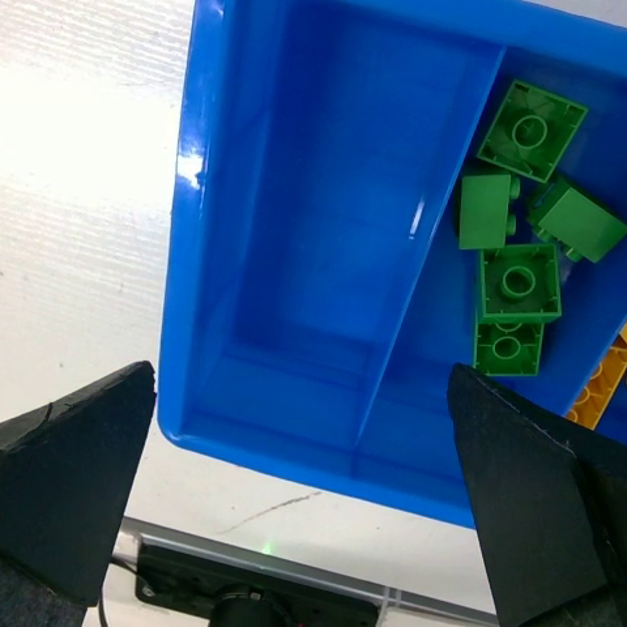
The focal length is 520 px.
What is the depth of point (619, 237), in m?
0.209
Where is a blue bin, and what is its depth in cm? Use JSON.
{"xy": [320, 301], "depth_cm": 28.1}
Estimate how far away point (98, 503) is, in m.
0.113
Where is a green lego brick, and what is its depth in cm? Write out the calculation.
Location: (534, 127)
Opposite edges: (497, 115), (565, 149)
Size in the image = √((565 − 497)² + (149 − 115)²) = 76 px
Actual size ≈ 3.0 cm
Depth = focal length × actual size ÷ size in the image = 520 × 3.0 ÷ 76 = 20.5 cm
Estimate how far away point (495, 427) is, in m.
0.109
